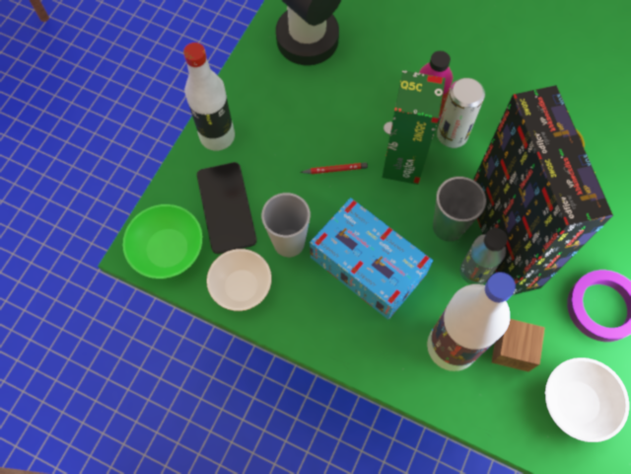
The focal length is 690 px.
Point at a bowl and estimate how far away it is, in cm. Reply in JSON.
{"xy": [239, 279], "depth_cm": 107.4}
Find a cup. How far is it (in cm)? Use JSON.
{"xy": [457, 204], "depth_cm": 108.4}
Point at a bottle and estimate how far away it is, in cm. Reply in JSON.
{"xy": [484, 257], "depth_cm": 97.4}
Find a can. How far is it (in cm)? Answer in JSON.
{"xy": [460, 112], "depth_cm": 105.6}
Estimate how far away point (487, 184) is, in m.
1.028
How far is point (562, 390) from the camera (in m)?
1.008
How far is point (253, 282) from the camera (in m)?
1.072
